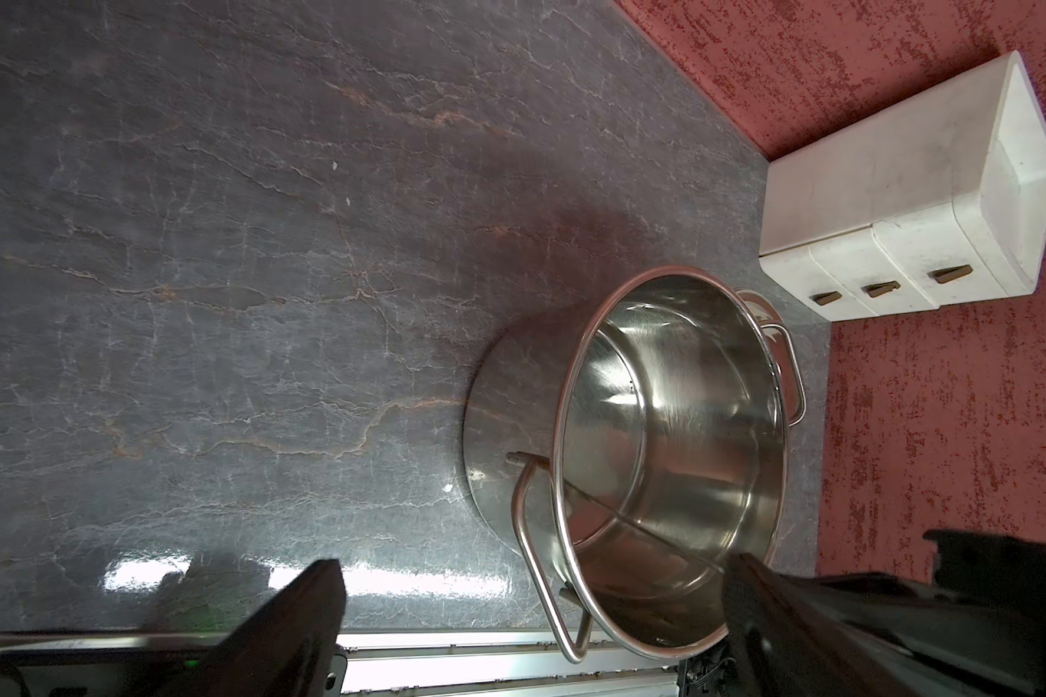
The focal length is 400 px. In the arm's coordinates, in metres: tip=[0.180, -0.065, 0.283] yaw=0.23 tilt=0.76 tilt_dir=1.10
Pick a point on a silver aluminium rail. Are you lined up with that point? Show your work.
Silver aluminium rail: pixel (461, 666)
Where the gripper would land if it went straight down: (361, 442)
Gap right in the image: about 0.091 m
Gap up in the image: about -0.195 m
Image right, in the arm's axes = (cos(yaw), sin(yaw)) = (cos(0.23), sin(0.23)) = (0.974, 0.228)
Image up, in the arm's axes = (-sin(yaw), cos(yaw)) = (-0.228, 0.974)
Move = gap right * image right + gap up * image up = 0.091 * (0.974, 0.228) + (-0.195) * (-0.228, 0.974) = (0.133, -0.169) m
Goal = tip + move = (0.180, -0.065) + (0.133, -0.169) = (0.313, -0.234) m
Distance to move = sqrt(0.133^2 + (-0.169)^2) = 0.215 m
Lined up (within 0.02 m)? 0.215 >= 0.02, so no
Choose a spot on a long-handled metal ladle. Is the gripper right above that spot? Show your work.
Long-handled metal ladle: pixel (677, 544)
Where the gripper would land if it went straight down: (361, 442)
Gap right in the image: about 0.298 m
Gap up in the image: about -0.111 m
Image right, in the arm's axes = (cos(yaw), sin(yaw)) = (cos(0.23), sin(0.23)) = (0.974, 0.228)
Image up, in the arm's axes = (-sin(yaw), cos(yaw)) = (-0.228, 0.974)
Move = gap right * image right + gap up * image up = 0.298 * (0.974, 0.228) + (-0.111) * (-0.228, 0.974) = (0.316, -0.040) m
Goal = tip + move = (0.180, -0.065) + (0.316, -0.040) = (0.496, -0.105) m
Distance to move = sqrt(0.316^2 + (-0.040)^2) = 0.319 m
Lined up (within 0.02 m)? 0.319 >= 0.02, so no
